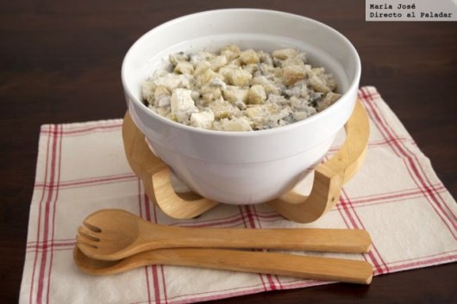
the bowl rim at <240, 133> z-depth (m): 0.705
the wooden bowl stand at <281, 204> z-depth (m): 0.816
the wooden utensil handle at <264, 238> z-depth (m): 0.785
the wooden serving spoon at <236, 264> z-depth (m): 0.761
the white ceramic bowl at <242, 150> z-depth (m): 0.716
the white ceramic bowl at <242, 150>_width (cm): 19.4
